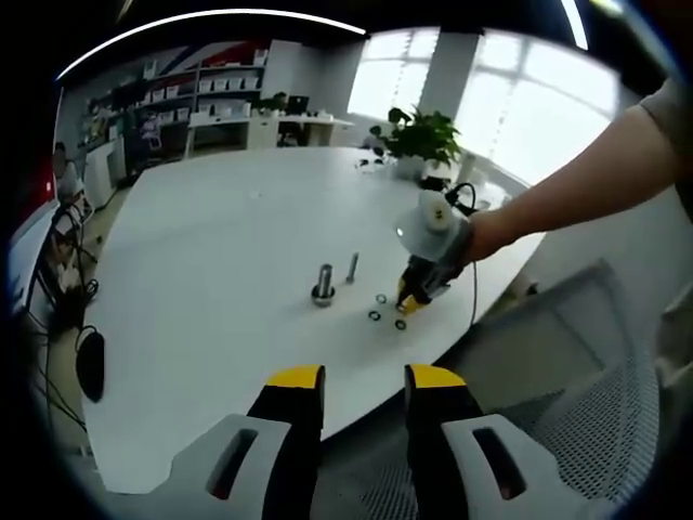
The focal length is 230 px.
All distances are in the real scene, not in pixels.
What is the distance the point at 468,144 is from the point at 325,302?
2779mm

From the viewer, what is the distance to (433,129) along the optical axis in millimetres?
840

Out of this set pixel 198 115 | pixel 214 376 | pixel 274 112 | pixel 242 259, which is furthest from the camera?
pixel 274 112

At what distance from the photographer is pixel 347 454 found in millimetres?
190

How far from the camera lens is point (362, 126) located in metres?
3.518

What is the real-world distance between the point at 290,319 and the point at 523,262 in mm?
746

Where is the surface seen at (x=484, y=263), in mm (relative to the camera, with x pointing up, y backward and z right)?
(2, -568, 335)

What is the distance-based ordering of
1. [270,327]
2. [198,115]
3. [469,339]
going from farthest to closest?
[198,115]
[469,339]
[270,327]

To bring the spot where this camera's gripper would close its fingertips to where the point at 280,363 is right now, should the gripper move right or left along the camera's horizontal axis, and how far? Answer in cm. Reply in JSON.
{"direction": "left", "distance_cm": 10.0}

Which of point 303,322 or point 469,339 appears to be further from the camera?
point 469,339

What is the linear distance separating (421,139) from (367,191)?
1.256 feet

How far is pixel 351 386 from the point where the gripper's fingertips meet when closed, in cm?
16.8

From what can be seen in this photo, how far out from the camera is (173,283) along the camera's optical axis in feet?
0.968

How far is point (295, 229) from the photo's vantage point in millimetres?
491

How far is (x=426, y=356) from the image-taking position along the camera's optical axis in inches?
12.33

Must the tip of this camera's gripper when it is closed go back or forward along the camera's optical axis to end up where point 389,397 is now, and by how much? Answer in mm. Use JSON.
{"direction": "forward", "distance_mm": 130}

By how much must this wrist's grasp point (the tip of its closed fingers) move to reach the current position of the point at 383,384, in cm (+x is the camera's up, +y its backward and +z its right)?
(-10.4, -14.4, 3.0)

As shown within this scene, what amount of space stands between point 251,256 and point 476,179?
5.084ft

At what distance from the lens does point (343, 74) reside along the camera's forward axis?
10.951 ft

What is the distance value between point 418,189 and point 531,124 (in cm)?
206.6

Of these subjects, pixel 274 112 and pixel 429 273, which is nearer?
pixel 429 273

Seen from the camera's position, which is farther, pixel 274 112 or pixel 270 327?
pixel 274 112

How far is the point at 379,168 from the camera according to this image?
1053 mm

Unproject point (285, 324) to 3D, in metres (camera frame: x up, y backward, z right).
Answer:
(-0.085, -0.305, -0.109)

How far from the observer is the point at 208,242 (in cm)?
39.3

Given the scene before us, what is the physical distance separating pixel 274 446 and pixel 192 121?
121.47 inches

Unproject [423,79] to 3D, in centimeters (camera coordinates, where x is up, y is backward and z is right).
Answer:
(260.6, -238.3, 86.7)
